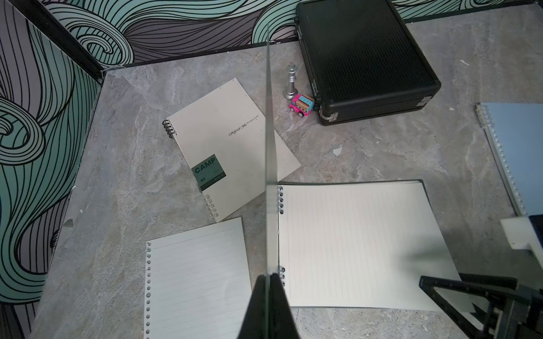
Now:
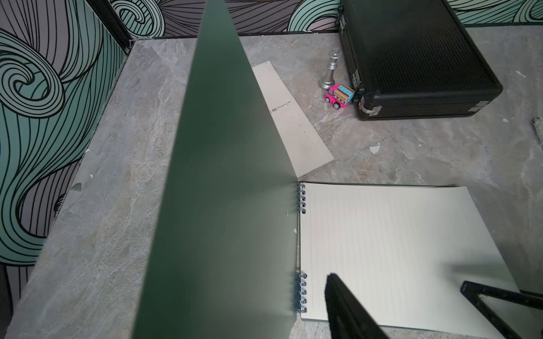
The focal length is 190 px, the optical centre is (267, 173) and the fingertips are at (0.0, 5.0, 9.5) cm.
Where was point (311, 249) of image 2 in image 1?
[288, 246]
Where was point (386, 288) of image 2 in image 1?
[353, 276]
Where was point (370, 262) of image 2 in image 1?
[339, 254]
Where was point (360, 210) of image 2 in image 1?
[327, 209]
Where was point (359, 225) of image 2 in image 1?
[327, 222]
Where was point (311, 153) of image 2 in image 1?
[280, 163]
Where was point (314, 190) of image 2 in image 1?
[286, 196]
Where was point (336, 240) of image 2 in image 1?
[309, 237]
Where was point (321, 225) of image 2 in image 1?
[294, 225]
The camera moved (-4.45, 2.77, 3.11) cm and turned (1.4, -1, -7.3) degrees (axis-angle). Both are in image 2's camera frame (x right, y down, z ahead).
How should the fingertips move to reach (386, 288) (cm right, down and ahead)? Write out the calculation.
In image 1: (353, 276)
Lens distortion: small
With the camera's turn undone = (353, 276) rotated by (-1.4, 1, 7.3) degrees = (344, 293)
Parallax in x = 344 - 386 = -42 px
Pixels from centre = 344 - 267 = 77 px
Depth = (focal length × move right - pixels from centre × move ahead) / parallax = (190 × (-4.45) - 77 × 3.11) / (-42) = (-845.5 - 239.47) / (-42) = -1084.97 / (-42) = 25.8 cm
Right of the camera ≈ 16.2 cm
Down from the camera ≈ 14.7 cm
Offset = (right, down, depth) - fingertips = (16.2, 14.7, 25.8) - (0.0, 5.0, 9.5) = (16.2, 9.7, 16.3) cm
Would the fingertips close on that exact spot? no
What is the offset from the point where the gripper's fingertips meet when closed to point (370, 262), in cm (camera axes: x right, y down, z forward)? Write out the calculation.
In image 1: (339, 254)
Lens distortion: small
With the camera's turn undone = (339, 254) rotated by (-1.4, 1, 7.3) degrees = (332, 269)
Parallax in x = 332 - 370 = -38 px
Pixels from centre = 332 - 267 = 65 px
Depth = (focal length × move right - pixels from centre × move ahead) / parallax = (190 × (-4.45) - 65 × 3.11) / (-38) = (-845.5 - 202.15) / (-38) = -1047.65 / (-38) = 27.6 cm
Right of the camera ≈ 14.9 cm
Down from the camera ≈ 12.2 cm
Offset = (right, down, depth) - fingertips = (14.9, 12.2, 27.6) - (0.0, 5.0, 9.5) = (14.9, 7.2, 18.1) cm
Would the fingertips close on that exact spot? no
